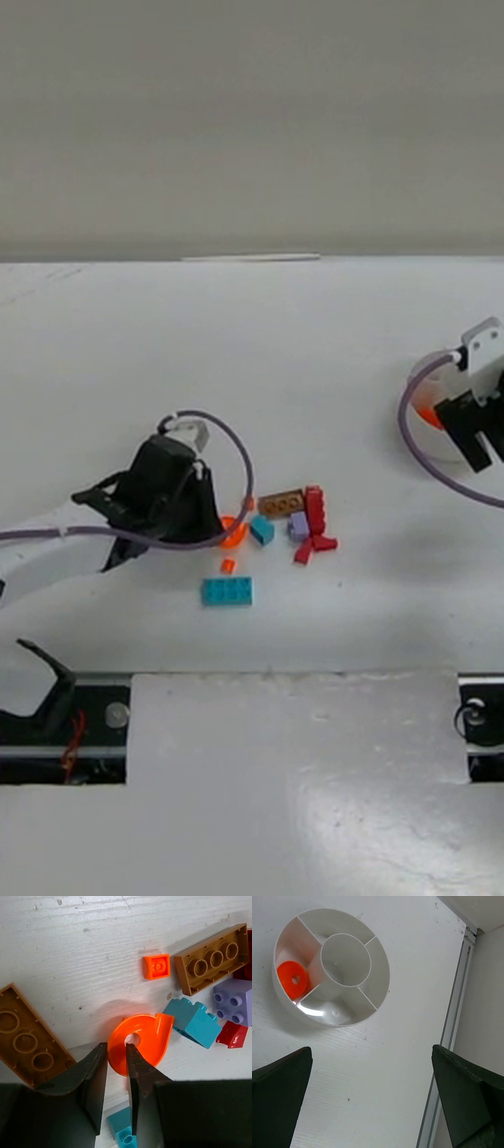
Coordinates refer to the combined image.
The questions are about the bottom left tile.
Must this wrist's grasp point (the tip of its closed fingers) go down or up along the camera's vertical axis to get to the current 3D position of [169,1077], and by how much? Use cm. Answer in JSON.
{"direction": "down", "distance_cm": 3.3}

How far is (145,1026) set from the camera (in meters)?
0.149

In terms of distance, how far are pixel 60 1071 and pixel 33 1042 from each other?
0.027 metres

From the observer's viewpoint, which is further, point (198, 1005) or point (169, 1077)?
point (169, 1077)

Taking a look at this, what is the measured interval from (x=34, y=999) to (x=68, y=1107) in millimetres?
92

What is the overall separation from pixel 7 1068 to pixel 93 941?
97 millimetres

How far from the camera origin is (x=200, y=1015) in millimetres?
142

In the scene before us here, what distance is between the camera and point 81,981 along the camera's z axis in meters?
0.133

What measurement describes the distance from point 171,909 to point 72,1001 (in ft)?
0.308

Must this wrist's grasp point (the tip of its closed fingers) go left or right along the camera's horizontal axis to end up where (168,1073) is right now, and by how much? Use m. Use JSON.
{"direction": "right", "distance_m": 0.047}

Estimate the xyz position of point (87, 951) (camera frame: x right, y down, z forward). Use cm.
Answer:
(-2.4, -4.4, 12.9)

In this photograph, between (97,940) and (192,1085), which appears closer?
(192,1085)

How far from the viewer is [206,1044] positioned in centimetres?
15.1

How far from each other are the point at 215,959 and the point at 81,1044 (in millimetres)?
122

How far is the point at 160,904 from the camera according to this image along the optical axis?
0.139 meters

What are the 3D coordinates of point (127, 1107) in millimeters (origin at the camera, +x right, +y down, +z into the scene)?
(2, 76, 180)

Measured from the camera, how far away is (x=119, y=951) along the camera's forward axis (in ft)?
0.450

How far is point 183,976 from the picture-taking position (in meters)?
0.152

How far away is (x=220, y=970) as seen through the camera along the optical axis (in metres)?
0.168

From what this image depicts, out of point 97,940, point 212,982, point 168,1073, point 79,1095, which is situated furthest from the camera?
point 168,1073

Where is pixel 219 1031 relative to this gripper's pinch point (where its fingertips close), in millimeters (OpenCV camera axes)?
(77, -12, 4)

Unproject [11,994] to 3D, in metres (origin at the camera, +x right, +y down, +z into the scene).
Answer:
(-0.062, -0.015, 0.110)

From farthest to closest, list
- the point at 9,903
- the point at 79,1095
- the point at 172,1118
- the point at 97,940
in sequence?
1. the point at 97,940
2. the point at 9,903
3. the point at 79,1095
4. the point at 172,1118

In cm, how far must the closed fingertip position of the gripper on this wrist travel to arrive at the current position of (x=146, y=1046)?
2.3

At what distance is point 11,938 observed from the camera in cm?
11.1

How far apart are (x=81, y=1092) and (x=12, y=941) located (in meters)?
0.094

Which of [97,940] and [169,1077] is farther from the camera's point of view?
[169,1077]
